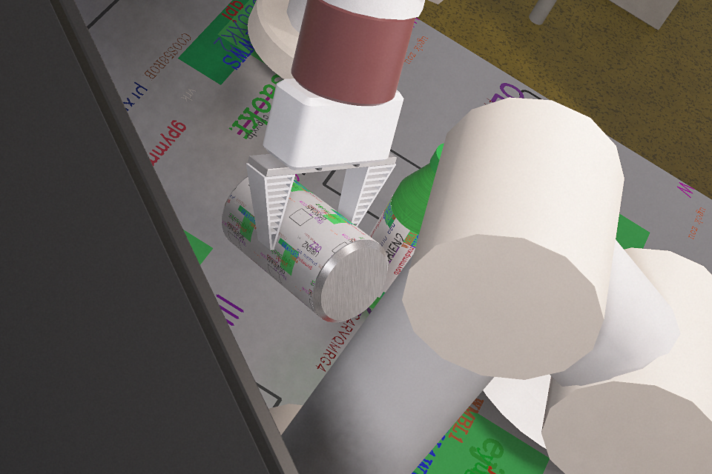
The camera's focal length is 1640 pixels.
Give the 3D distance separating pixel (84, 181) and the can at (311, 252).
345 mm
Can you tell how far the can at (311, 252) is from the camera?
1127 mm
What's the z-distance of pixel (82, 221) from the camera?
807 mm
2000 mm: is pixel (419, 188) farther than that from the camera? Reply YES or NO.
NO
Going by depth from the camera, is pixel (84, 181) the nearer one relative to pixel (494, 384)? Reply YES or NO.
YES
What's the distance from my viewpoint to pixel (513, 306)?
812 mm
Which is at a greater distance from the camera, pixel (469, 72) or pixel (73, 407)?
pixel (469, 72)
